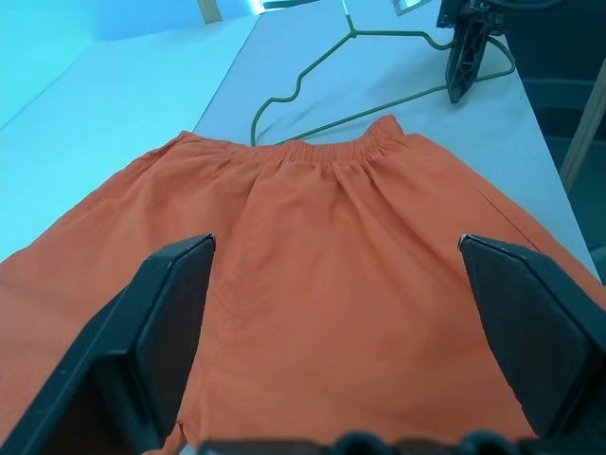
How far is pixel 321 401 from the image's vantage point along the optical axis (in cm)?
22.9

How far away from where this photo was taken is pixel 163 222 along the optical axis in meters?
0.352

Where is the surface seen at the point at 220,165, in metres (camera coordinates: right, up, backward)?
(-0.084, 0.066, -0.392)

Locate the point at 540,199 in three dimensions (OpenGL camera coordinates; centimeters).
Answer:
(19.4, 2.3, -30.2)

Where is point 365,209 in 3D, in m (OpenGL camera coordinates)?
(0.051, 0.015, -0.304)

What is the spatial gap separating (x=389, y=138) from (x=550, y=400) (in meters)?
0.303

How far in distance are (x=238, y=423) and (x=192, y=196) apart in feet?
0.706

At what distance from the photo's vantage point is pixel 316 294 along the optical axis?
277 millimetres

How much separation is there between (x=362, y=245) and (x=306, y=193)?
7.5 cm

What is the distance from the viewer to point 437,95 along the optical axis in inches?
16.57

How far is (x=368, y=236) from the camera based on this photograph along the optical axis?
0.962 feet

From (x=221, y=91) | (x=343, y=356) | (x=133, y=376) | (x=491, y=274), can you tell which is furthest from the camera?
(x=221, y=91)

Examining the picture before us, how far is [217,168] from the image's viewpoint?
1.280 ft

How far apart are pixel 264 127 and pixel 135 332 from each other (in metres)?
0.423

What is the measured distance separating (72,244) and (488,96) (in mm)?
455

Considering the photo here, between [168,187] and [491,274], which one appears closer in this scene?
[491,274]

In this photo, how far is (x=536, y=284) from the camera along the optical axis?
74 millimetres

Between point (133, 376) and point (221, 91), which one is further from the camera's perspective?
point (221, 91)

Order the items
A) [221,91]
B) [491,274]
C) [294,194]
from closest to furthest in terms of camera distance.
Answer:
[491,274] → [294,194] → [221,91]

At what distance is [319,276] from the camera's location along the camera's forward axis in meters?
0.285

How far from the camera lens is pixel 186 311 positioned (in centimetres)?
8.2
